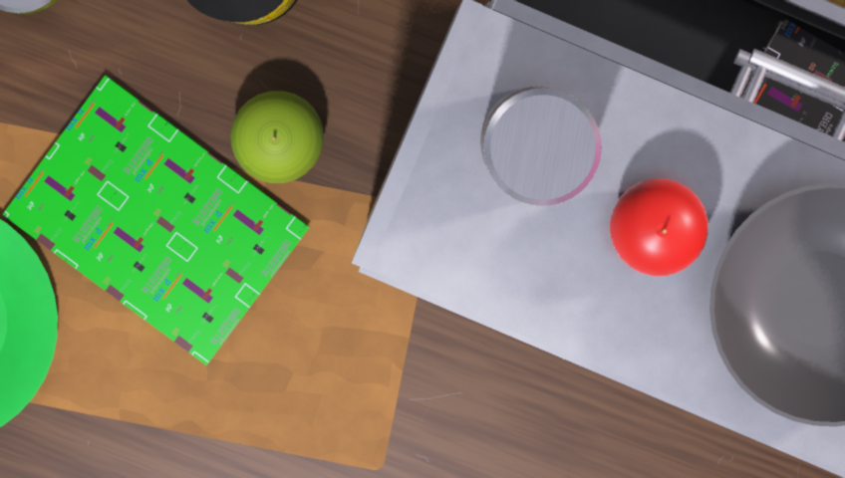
### Which is nearer in depth, the book seen at (x=155, y=220) or the can seen at (x=540, y=145)? Answer in JSON.
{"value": "can"}

### How much distance lies between the can seen at (x=540, y=145) and the book seen at (x=155, y=220), point to point? (Unit: feet) Answer in JSON.
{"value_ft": 2.0}

### How far away does the point at (x=86, y=182) sit from the point where this was shot? (Unit: feet) Answer in JSON.
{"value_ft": 6.9}

### Estimate, in the real 3D scene, the distance from the point at (x=135, y=135) to the point at (x=170, y=206). (Unit: feet) Answer in JSON.
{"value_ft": 0.2}

### What's the distance from my viewpoint to the point at (x=78, y=248)? (Unit: feet) Answer in JSON.
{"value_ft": 6.9}

### From the viewpoint of this shot, is the point at (x=366, y=261) under 10 ft away? Answer in JSON.
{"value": true}

